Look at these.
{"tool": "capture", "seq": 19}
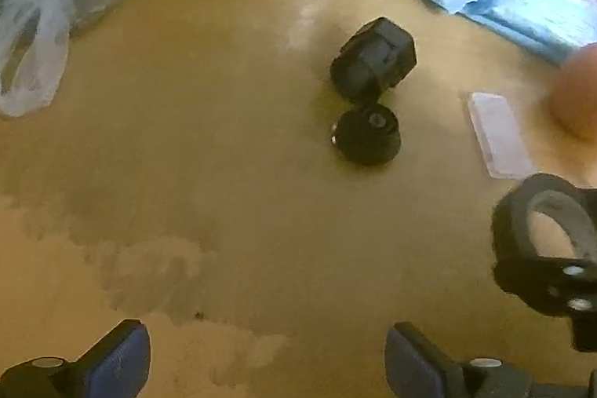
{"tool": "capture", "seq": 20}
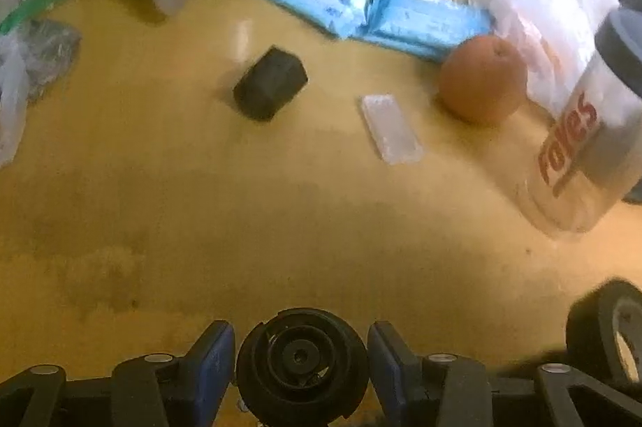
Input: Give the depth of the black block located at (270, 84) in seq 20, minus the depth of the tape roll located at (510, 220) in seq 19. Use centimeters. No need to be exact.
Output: 11 cm.
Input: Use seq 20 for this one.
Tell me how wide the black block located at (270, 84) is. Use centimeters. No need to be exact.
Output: About 4 cm.
